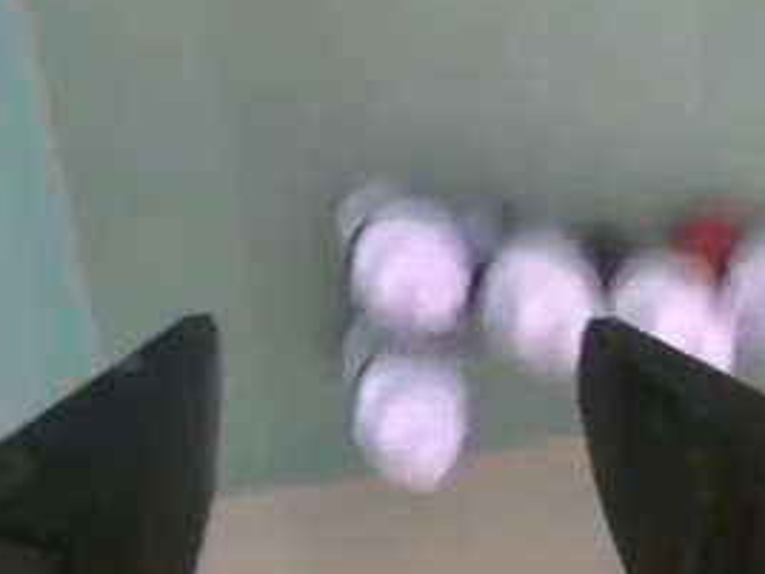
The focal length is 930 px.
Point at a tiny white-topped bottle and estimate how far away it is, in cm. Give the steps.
Location: (406, 244)
Edge pixels: (349, 261), (472, 261)
Span in pixels = 472 - 349 = 123 px
Physical span: about 2.0 cm
Depth = focal length * physical span / span in pixels = 930 * 2.0 / 123 = 15.1 cm
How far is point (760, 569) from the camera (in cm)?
6.8
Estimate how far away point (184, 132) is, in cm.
17.1
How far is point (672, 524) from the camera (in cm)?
8.2
